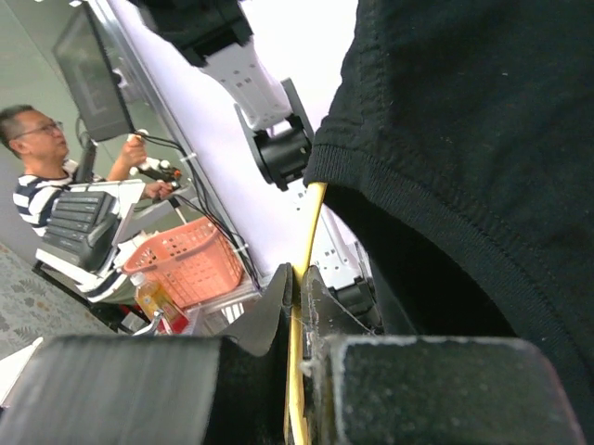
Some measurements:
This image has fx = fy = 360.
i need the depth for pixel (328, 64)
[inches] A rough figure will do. 28 inches
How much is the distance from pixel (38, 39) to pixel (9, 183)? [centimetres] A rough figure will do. 88 centimetres
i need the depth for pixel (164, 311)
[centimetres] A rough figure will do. 88 centimetres
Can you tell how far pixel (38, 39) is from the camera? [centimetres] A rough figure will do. 214 centimetres
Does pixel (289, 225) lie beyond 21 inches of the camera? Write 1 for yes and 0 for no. 1
